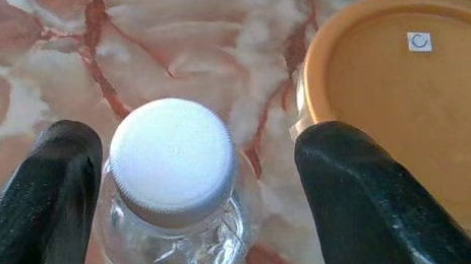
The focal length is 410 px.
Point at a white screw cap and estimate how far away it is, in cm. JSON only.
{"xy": [171, 152], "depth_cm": 9.4}
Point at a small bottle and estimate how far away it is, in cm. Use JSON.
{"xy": [177, 223], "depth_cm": 9.1}
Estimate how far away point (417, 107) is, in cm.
19.8
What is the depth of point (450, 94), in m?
0.20
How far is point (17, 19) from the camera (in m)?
0.30
